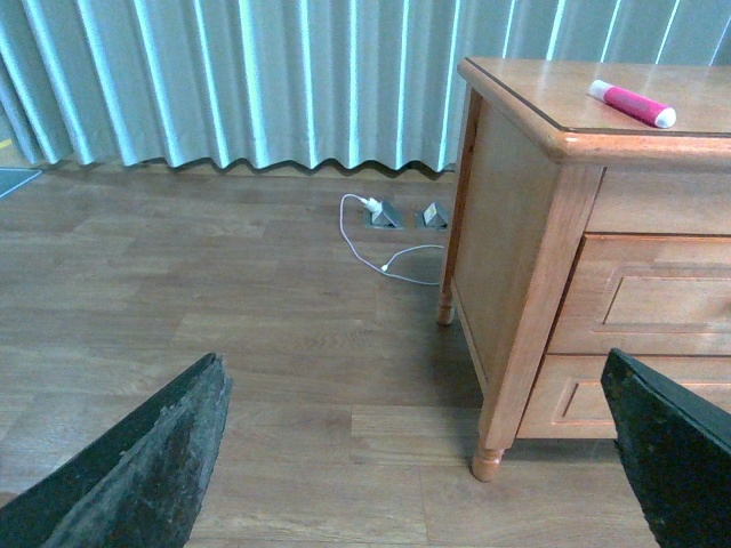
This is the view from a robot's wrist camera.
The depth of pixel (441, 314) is 97.2 centimetres.
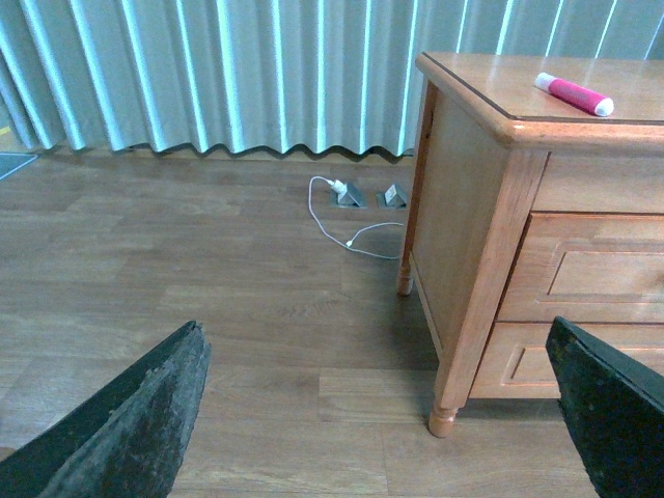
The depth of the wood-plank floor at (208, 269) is 106.0 centimetres.
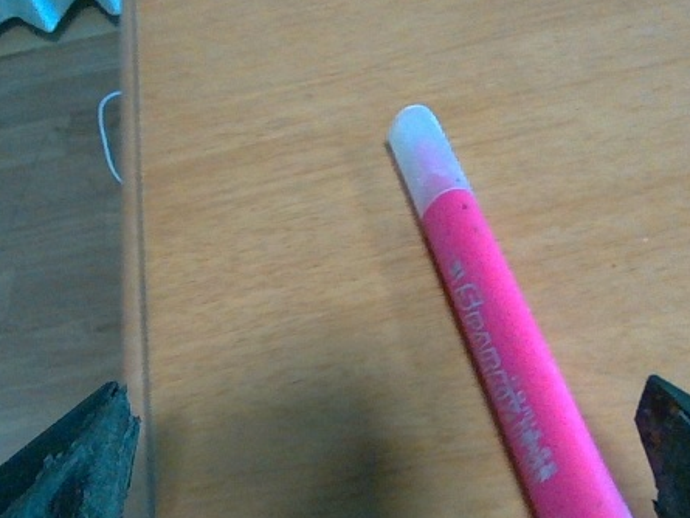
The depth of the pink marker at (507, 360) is 13.5 centimetres.
